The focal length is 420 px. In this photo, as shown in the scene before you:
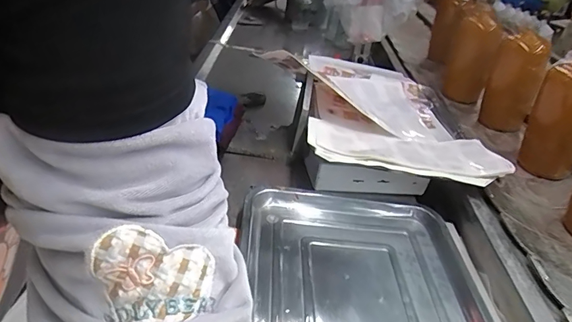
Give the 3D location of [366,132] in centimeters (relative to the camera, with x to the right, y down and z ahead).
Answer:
(12.4, -4.3, 64.4)

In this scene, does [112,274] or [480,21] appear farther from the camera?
[480,21]

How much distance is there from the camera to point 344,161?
542 millimetres

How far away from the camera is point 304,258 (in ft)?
1.555

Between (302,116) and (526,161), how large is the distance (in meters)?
0.419

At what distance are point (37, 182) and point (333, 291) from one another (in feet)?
1.087

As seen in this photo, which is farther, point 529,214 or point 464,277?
point 529,214

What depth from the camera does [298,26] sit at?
1.336m

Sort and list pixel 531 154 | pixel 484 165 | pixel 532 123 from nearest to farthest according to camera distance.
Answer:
pixel 484 165 → pixel 531 154 → pixel 532 123

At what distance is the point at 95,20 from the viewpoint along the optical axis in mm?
167

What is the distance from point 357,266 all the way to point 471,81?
0.585 meters

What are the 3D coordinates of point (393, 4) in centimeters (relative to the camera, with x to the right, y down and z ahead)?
(23.9, -35.0, 93.2)

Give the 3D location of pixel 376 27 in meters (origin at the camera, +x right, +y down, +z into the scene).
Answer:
(0.206, -0.303, 0.946)

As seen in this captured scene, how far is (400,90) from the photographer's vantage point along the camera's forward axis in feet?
2.689

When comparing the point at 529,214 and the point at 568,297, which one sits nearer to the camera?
the point at 568,297

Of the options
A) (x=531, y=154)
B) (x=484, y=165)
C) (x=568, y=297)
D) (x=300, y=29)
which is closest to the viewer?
(x=568, y=297)

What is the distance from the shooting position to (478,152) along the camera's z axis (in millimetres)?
611

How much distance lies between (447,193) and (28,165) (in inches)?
20.73

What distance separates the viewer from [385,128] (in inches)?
25.75

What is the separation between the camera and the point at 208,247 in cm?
20.7

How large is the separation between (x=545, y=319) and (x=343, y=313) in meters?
0.198

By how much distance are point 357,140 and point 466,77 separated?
0.422 m

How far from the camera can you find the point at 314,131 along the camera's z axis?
573 millimetres
